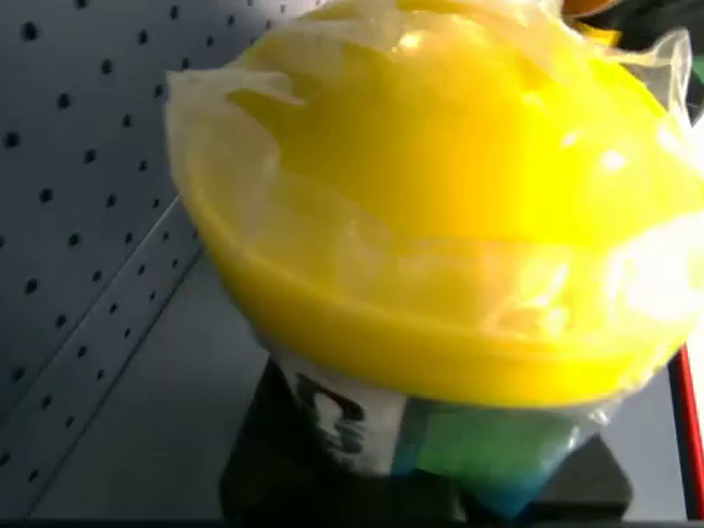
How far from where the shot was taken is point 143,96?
21.4 centimetres

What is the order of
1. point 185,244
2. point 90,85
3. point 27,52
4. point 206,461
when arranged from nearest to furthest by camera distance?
point 27,52 < point 90,85 < point 206,461 < point 185,244

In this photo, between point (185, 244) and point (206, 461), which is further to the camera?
point (185, 244)

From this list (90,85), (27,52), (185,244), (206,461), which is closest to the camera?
(27,52)

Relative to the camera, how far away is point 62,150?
17.8cm

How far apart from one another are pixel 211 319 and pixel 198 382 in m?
0.039

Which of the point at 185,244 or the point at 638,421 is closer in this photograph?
the point at 638,421

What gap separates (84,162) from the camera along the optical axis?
19.4cm

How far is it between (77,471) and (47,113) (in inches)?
6.14

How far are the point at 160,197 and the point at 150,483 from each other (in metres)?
0.136

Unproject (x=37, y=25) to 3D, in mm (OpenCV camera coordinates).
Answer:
(-101, -76, 156)

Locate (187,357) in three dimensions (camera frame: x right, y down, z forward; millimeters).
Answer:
(-87, 50, 254)

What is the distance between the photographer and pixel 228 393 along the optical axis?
0.788 ft

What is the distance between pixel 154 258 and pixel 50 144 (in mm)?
92

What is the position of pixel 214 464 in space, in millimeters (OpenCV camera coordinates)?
(-63, 92, 219)

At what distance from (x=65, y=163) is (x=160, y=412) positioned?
0.404ft

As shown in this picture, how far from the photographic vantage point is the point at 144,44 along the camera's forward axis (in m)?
0.207

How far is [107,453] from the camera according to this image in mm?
222

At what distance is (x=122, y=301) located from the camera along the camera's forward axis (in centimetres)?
23.6

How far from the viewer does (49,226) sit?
0.182m

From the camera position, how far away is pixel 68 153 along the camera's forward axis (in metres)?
0.182

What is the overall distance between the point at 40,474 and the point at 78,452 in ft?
0.057

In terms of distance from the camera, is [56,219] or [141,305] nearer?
[56,219]
